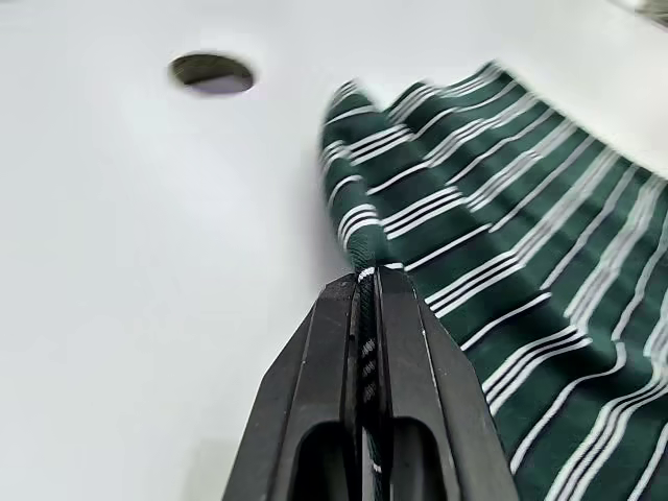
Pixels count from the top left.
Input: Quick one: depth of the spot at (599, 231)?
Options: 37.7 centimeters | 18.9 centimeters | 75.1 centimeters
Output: 18.9 centimeters
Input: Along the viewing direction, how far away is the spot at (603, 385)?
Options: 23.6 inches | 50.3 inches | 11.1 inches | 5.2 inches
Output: 5.2 inches
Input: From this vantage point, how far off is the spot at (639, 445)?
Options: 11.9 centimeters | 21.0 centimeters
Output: 11.9 centimeters
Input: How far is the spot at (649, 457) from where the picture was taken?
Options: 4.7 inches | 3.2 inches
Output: 4.7 inches
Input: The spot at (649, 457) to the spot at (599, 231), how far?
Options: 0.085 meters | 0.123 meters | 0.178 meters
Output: 0.123 meters
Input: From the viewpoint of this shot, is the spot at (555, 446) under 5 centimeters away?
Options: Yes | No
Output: No
